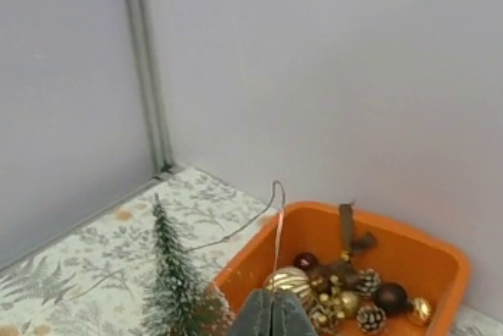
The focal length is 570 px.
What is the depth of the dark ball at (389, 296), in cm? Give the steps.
Real size: about 4.7 cm
Endpoints: (379, 286), (404, 310)
Size in pixels = sqrt((404 - 379)^2 + (310 - 286)^2) = 35 px
Distance = focal length * real size / size in pixels = 570 * 4.7 / 35 = 76.5 cm
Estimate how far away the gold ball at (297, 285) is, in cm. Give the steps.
Real size: about 6.1 cm
Endpoints: (272, 273), (312, 293)
Size in pixels = sqrt((312 - 272)^2 + (293 - 273)^2) = 45 px
Distance = focal length * real size / size in pixels = 570 * 6.1 / 45 = 77.3 cm
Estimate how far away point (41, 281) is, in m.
0.877
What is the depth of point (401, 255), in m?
0.799
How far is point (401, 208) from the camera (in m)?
0.818
